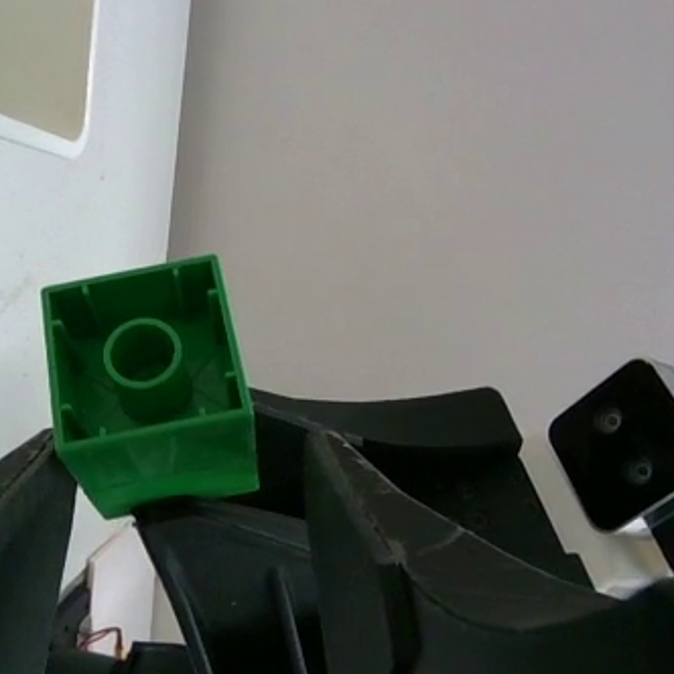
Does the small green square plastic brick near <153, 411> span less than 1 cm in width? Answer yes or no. no
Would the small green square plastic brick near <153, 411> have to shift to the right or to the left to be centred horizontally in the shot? right
